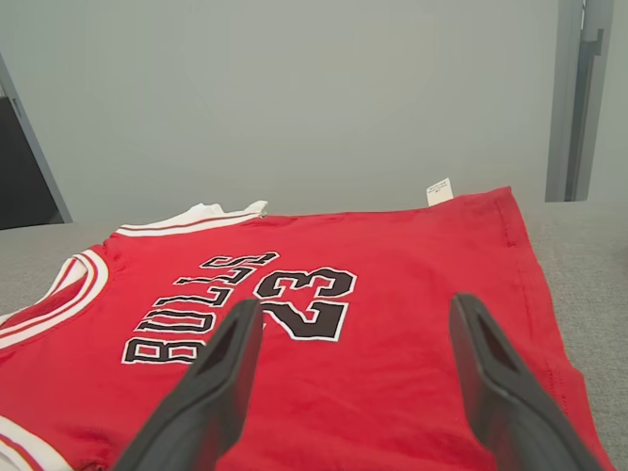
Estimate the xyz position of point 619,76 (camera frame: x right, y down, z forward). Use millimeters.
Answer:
(443, -231, 653)

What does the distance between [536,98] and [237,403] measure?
0.742m

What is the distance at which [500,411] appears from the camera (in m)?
0.073

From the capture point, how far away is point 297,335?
30.5cm

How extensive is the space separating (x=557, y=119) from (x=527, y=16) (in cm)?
15.6

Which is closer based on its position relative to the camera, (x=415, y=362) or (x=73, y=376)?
(x=415, y=362)

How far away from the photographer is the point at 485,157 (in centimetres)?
75.4

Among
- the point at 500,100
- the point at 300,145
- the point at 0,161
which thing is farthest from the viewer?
the point at 0,161

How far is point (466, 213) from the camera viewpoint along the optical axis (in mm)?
427

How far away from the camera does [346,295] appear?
34.2cm

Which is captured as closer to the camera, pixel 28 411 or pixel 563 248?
pixel 28 411

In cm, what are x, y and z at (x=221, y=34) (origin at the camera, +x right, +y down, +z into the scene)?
(-14.5, -32.0, 78.2)

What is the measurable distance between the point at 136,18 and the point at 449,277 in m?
0.720

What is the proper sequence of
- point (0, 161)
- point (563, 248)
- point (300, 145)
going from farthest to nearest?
point (0, 161) → point (300, 145) → point (563, 248)

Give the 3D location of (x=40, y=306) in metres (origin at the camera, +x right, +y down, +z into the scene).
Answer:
(-0.218, 0.058, 0.385)

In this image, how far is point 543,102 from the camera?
2.279 ft

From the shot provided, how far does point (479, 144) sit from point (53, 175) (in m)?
0.840

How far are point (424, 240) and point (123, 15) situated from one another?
0.680 meters

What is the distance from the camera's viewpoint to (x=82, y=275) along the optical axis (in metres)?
0.437

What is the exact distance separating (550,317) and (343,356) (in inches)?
5.26

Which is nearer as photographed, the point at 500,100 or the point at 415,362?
the point at 415,362

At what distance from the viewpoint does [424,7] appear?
2.252 ft

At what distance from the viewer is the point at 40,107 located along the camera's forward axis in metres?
0.938
